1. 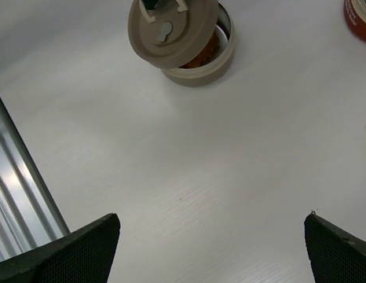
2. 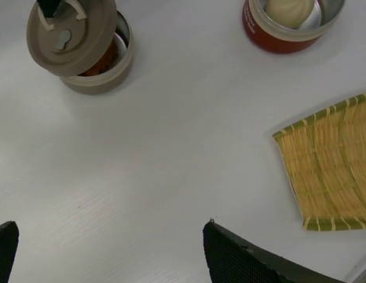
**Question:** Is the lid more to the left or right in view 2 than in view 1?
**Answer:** left

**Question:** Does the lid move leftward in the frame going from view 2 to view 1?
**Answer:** no

